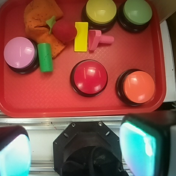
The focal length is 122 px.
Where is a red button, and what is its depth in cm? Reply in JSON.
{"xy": [89, 77], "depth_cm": 25.8}
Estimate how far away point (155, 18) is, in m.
0.287
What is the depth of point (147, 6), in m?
0.269
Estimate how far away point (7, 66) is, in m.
0.285
